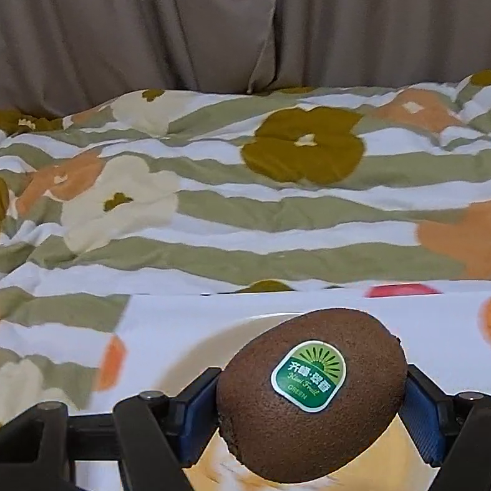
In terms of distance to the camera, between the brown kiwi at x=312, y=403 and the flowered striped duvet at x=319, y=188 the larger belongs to the flowered striped duvet.
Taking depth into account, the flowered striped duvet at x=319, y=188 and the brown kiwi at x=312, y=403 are 76.7 centimeters apart.
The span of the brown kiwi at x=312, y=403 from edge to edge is 5.9 centimeters.
